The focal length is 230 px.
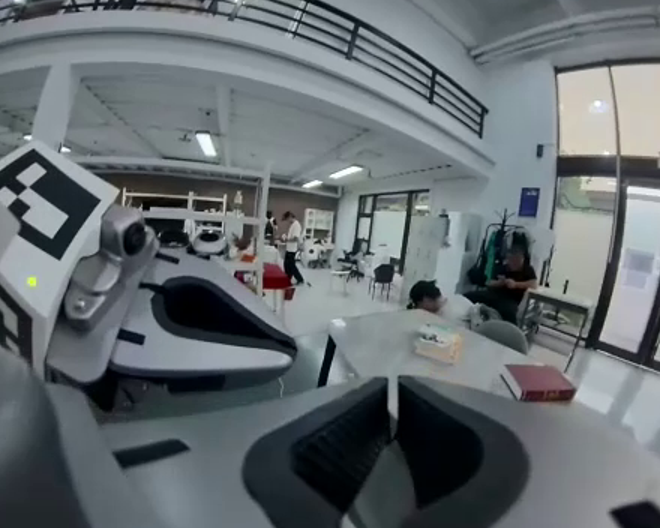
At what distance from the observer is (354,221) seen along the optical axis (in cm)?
583.1

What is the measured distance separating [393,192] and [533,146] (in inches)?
124.61

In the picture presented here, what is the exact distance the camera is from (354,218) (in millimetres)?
5824

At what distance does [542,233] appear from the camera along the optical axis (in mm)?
2134

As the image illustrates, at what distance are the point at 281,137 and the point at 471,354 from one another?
13.136 ft

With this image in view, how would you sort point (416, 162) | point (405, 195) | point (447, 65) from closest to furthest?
point (447, 65) → point (416, 162) → point (405, 195)

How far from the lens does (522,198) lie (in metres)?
2.462

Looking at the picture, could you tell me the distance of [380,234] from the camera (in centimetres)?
560.0

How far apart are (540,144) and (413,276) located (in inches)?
124.10

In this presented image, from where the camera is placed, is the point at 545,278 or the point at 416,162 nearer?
the point at 545,278

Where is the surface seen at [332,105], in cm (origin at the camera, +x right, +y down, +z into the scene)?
(-5.1, -158.6, 204.9)

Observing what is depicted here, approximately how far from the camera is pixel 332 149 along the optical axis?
152.09 inches

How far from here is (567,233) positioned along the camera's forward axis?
2045 mm

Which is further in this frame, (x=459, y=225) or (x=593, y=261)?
(x=459, y=225)

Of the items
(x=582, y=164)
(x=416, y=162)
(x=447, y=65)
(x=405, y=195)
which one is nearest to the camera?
(x=582, y=164)

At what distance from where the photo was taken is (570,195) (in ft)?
6.462

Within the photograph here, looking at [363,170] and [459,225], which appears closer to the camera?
[459,225]

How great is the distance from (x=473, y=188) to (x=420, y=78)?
1.985 m

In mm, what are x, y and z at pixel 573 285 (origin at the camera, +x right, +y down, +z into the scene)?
(3298, 320, 1966)

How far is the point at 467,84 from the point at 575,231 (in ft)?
9.616

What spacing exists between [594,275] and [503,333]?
2723mm

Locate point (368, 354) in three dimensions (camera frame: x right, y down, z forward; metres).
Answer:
(0.130, 0.336, 0.795)

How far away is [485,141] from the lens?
8.996ft
